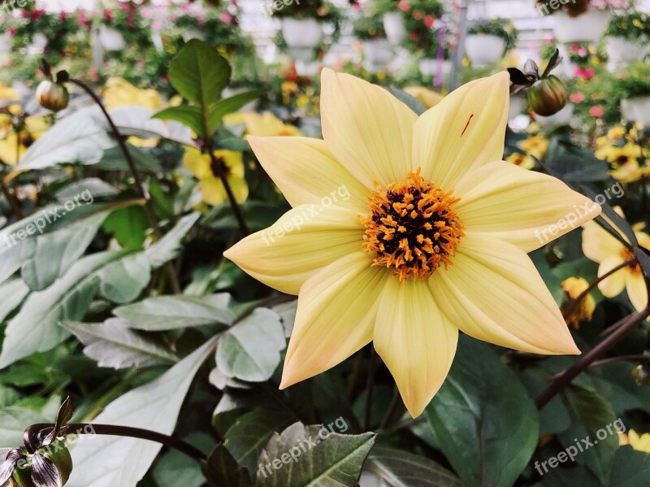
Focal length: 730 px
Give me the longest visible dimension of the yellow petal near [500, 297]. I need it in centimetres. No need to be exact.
4
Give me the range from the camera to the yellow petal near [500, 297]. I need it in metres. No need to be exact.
0.18
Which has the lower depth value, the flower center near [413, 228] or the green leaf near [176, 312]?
flower center
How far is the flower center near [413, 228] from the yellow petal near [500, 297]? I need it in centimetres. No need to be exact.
3
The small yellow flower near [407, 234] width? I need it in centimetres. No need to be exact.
10
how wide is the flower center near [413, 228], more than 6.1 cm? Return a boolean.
false
